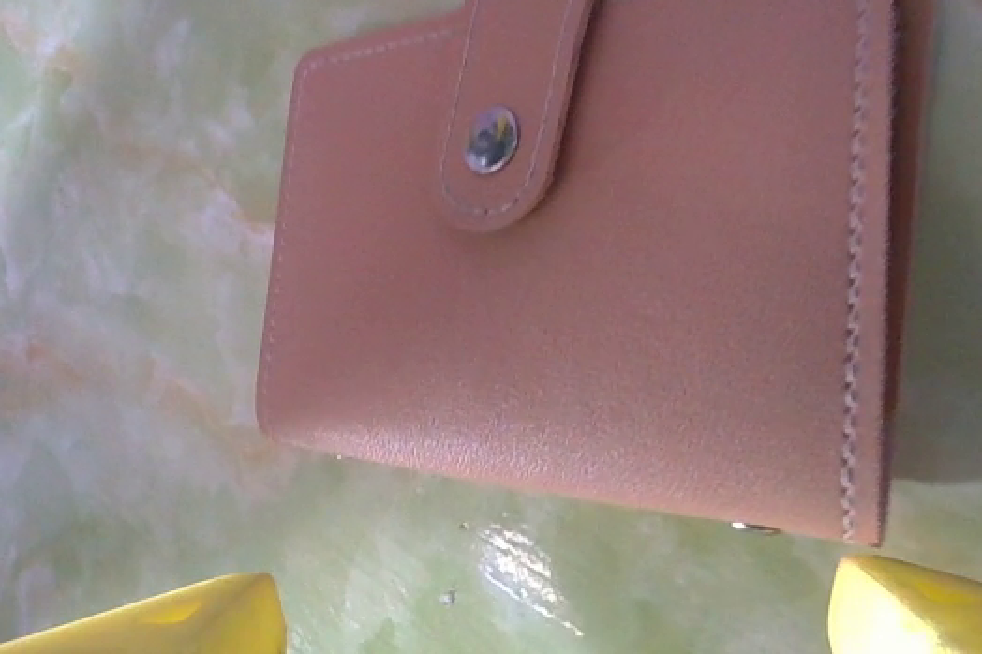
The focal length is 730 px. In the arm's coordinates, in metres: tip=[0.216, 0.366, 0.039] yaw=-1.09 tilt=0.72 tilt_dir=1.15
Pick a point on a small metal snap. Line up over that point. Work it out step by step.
Small metal snap: at (491, 145)
Going straight down, the gripper lands at: (631, 559)
Offset right in the image ≈ -0.009 m
Offset up in the image ≈ 0.062 m
Image right, in the arm's axes = (cos(yaw), sin(yaw)) = (cos(-1.09), sin(-1.09)) = (0.462, -0.887)
Image up, in the arm's axes = (-sin(yaw), cos(yaw)) = (0.887, 0.462)
Move = offset right · image right + offset up · image up = -0.009 · (0.462, -0.887) + 0.062 · (0.887, 0.462) = (0.051, 0.037) m
New position = tip + move = (0.216, 0.366) + (0.051, 0.037) = (0.267, 0.403) m
Length of the move = √(0.051² + 0.037²) = 0.063 m
Lined up before moving (within 0.02 m)? 0.063 ≥ 0.02, so no
